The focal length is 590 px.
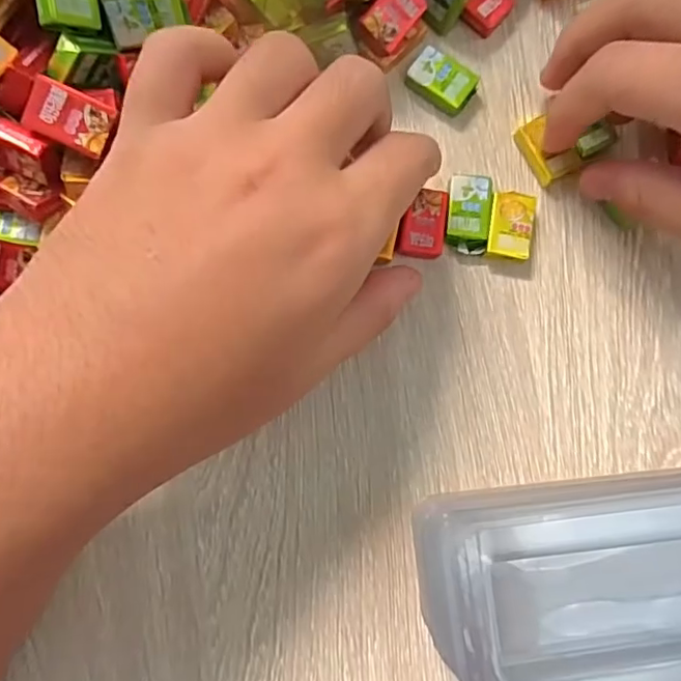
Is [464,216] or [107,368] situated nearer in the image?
[107,368]

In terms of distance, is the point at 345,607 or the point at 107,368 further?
the point at 345,607

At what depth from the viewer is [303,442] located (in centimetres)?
22.5

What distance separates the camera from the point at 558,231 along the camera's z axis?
0.23 meters

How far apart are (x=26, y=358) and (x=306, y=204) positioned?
3.04 inches

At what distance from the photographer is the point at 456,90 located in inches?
9.09

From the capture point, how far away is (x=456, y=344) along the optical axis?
9.01 inches

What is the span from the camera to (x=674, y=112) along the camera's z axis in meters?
0.17

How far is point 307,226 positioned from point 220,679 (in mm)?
169

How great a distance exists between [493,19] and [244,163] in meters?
0.14

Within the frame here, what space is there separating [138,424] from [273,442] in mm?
89

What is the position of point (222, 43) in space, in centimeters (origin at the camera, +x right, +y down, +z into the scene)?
(-3.5, -8.9, 17.5)

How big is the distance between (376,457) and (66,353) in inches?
4.82

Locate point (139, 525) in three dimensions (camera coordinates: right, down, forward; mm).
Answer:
(-75, 69, 222)

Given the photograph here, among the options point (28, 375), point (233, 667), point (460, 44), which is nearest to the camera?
point (28, 375)

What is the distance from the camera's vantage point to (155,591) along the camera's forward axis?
220 mm

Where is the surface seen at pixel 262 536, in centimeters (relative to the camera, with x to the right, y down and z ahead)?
(-2.9, 7.3, 22.2)

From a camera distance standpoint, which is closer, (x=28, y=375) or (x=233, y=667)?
(x=28, y=375)

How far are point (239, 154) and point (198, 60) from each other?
0.04 metres

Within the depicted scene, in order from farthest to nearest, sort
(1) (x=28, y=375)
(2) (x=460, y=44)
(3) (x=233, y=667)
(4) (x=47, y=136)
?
1. (2) (x=460, y=44)
2. (3) (x=233, y=667)
3. (4) (x=47, y=136)
4. (1) (x=28, y=375)

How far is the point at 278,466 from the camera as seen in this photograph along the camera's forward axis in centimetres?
22.4

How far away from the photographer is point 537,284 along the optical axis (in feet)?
0.76

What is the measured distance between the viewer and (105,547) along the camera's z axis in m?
0.22
